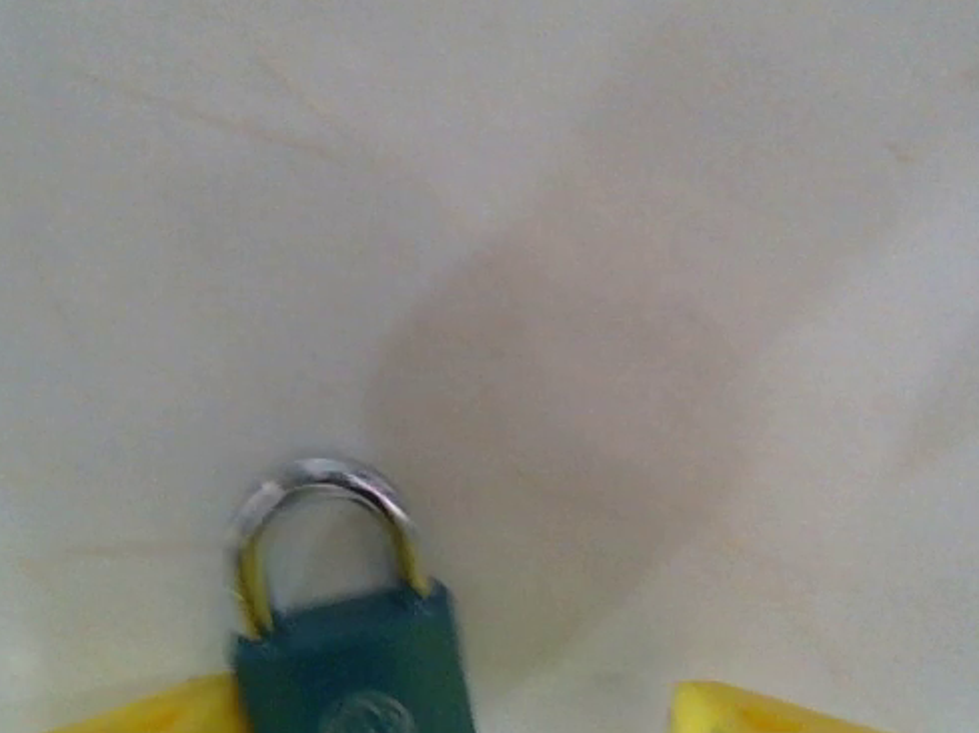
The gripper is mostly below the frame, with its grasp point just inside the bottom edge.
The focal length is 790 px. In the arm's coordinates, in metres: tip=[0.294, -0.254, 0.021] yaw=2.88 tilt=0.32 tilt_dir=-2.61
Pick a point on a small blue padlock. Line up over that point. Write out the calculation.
Small blue padlock: at (355, 695)
Where the gripper would land: (460, 722)
Offset right in the image ≈ -0.013 m
Offset up in the image ≈ 0.009 m
Image right, in the arm's axes = (cos(yaw), sin(yaw)) = (cos(2.88), sin(2.88)) = (-0.966, 0.259)
Image up, in the arm's axes = (-sin(yaw), cos(yaw)) = (-0.259, -0.966)
Move = offset right × image right + offset up × image up = -0.013 × (-0.966, 0.259) + 0.009 × (-0.259, -0.966) = (0.010, -0.012) m
New position = tip + move = (0.294, -0.254) + (0.010, -0.012) = (0.304, -0.266) m
Length of the move = √(0.010² + (-0.012)²) = 0.016 m
Lined up before moving (within 0.02 m)? 0.016 < 0.02, so yes
